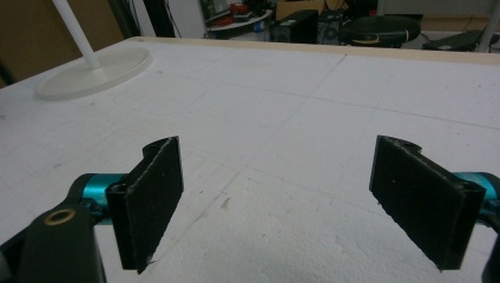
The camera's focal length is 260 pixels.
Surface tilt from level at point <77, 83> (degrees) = 1
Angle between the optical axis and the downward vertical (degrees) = 53
